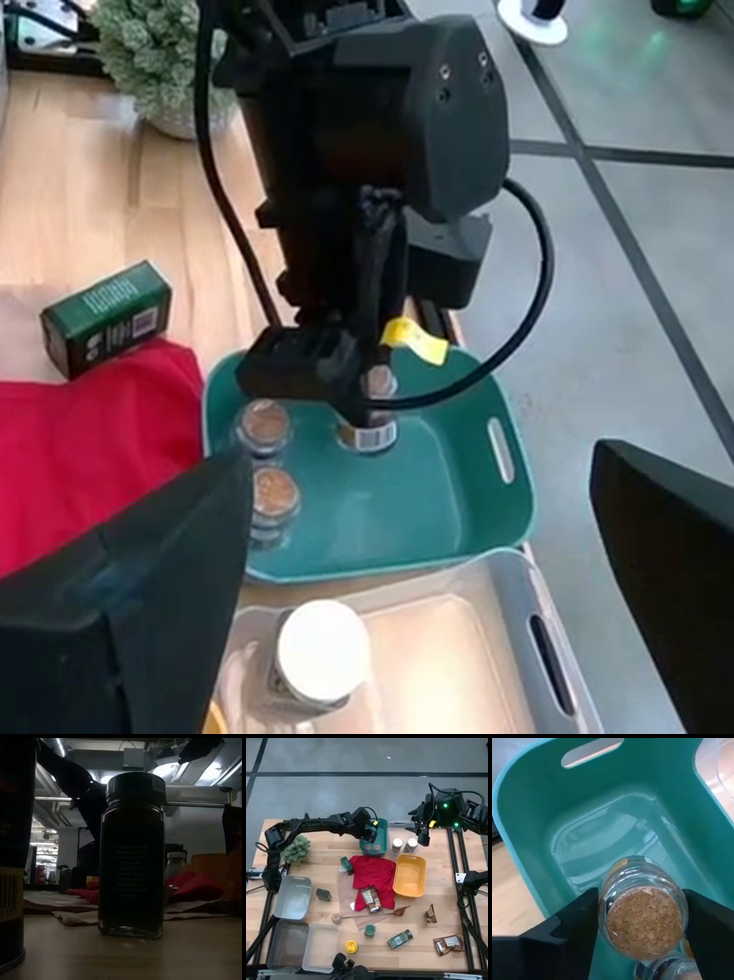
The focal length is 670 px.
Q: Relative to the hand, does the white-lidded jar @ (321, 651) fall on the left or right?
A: left
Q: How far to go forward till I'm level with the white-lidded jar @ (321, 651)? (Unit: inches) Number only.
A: 6.1
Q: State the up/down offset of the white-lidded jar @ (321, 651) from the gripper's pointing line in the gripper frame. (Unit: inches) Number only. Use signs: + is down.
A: 7.3
